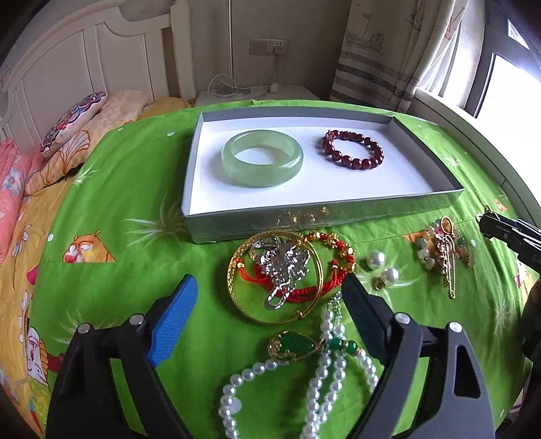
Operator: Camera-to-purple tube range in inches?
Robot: Not in view
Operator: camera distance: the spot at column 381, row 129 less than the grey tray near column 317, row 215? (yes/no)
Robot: No
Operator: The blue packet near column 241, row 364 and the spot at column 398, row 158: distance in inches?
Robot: Can't see any blue packet
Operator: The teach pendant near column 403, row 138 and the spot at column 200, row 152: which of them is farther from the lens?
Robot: Not in the image
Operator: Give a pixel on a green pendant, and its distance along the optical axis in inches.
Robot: column 293, row 344, 3.9 inches
